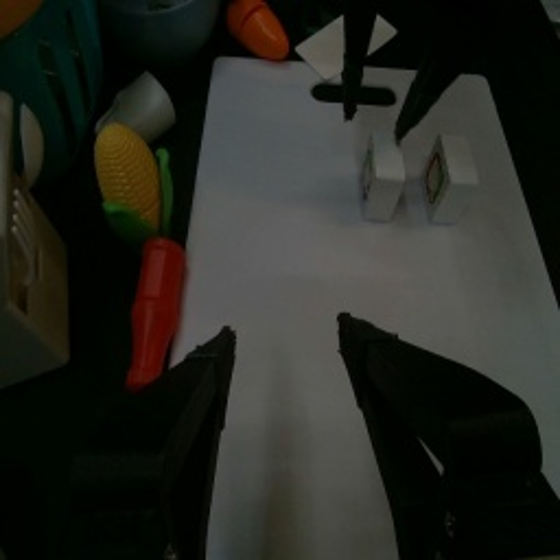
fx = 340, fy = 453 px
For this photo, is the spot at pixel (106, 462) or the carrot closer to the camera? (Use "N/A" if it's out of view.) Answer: the spot at pixel (106, 462)
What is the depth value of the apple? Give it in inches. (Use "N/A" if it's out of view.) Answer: N/A
